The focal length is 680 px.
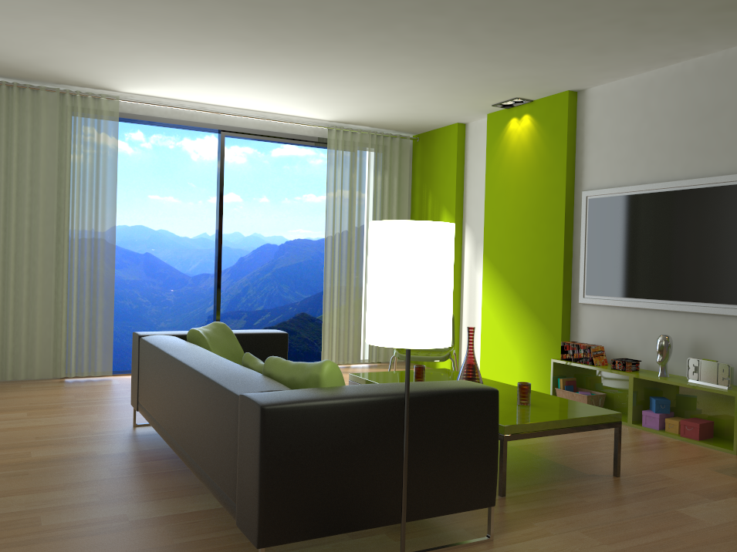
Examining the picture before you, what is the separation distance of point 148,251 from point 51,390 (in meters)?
7.19

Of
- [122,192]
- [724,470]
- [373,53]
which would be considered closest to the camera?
[724,470]

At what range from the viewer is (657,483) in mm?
3579

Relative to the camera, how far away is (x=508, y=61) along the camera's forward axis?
5008mm

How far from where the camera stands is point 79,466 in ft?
11.9

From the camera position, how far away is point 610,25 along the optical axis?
421 cm

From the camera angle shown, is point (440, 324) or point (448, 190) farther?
point (448, 190)

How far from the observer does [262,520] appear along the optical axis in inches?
90.1

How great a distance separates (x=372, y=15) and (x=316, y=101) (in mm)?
2309

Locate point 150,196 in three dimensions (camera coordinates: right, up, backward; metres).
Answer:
(-3.99, 1.47, -12.59)

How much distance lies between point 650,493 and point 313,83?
13.3 feet

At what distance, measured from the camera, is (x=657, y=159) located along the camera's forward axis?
5077 mm

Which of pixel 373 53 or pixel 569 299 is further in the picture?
pixel 569 299

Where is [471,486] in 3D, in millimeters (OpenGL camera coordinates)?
(403, -826, -2689)

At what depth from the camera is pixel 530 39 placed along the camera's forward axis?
4.53 metres

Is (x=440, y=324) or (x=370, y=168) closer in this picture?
(x=440, y=324)

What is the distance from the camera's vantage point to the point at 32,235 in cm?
603

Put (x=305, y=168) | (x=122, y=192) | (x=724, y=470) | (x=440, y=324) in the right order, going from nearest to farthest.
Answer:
(x=440, y=324) < (x=724, y=470) < (x=122, y=192) < (x=305, y=168)

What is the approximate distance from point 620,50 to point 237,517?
13.0 feet

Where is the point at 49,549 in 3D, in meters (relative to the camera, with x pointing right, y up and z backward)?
(-1.20, -1.03, -2.59)

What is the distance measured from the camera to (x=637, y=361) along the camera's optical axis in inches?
198

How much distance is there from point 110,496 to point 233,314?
1010 centimetres

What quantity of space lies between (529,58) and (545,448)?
2735mm
